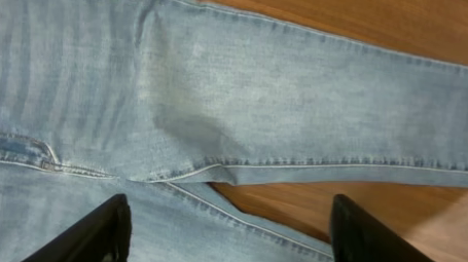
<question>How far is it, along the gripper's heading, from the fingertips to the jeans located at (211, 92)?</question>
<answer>28.5 cm</answer>
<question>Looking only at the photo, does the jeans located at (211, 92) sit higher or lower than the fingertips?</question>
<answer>higher</answer>
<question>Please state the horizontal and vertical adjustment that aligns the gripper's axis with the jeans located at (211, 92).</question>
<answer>2.6 cm to the left; 10.2 cm down</answer>
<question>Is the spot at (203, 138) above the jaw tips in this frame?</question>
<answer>yes</answer>
